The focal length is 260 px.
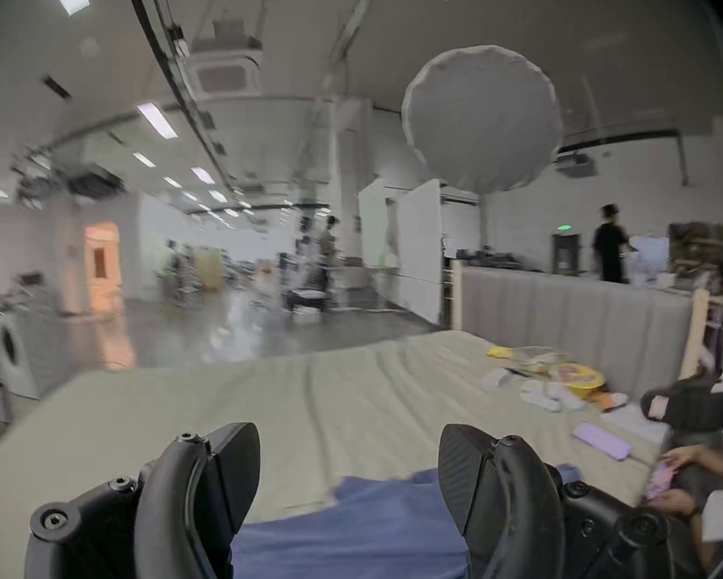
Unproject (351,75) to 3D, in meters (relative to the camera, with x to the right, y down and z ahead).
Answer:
(-0.165, -4.790, 4.710)

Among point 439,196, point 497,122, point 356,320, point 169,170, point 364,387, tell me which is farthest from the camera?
point 169,170

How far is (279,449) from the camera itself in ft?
1.631

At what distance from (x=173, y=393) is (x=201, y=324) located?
141.08 inches

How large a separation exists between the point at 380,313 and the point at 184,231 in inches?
238.81

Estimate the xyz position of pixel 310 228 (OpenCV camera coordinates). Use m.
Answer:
(-0.844, -1.024, 4.325)

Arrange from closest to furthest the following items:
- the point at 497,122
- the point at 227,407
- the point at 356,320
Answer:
1. the point at 227,407
2. the point at 497,122
3. the point at 356,320

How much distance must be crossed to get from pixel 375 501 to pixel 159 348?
3.342 m

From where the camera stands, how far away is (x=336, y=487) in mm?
397

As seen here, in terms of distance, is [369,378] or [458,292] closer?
[369,378]

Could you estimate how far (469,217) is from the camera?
8.939 m

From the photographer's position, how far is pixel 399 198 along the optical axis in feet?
13.021

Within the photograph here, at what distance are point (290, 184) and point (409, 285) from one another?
5.547 meters

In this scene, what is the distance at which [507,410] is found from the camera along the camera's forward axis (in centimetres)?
60.9

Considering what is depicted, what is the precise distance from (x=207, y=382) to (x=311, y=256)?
3.481m

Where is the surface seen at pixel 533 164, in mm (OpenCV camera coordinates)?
(927, -683, 1145)

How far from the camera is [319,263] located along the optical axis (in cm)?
424.4

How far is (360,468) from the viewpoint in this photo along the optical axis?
0.448 metres

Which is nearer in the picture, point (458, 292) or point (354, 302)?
point (458, 292)

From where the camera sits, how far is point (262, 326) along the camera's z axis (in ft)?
11.638

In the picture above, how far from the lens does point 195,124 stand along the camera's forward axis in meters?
3.731

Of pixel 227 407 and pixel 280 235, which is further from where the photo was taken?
pixel 280 235

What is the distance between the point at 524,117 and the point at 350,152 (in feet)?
18.881
